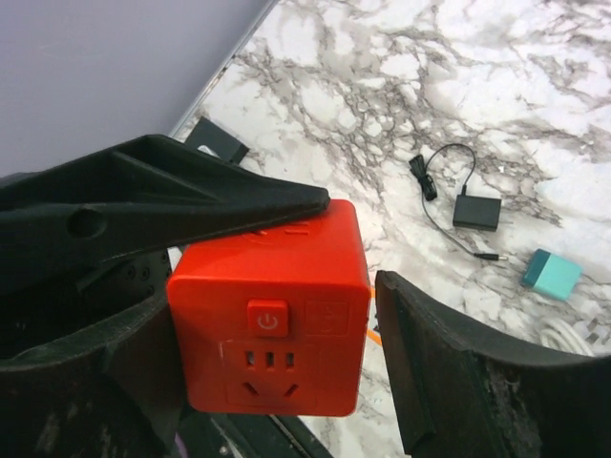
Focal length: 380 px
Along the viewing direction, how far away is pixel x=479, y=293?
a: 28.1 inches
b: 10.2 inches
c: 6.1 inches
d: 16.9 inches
d
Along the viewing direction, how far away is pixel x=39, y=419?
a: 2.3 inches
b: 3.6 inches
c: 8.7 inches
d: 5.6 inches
a
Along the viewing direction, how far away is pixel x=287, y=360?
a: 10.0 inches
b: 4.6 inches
b
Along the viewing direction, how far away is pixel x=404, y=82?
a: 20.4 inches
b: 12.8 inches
a
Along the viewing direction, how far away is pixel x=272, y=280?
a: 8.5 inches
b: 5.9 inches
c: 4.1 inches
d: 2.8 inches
c
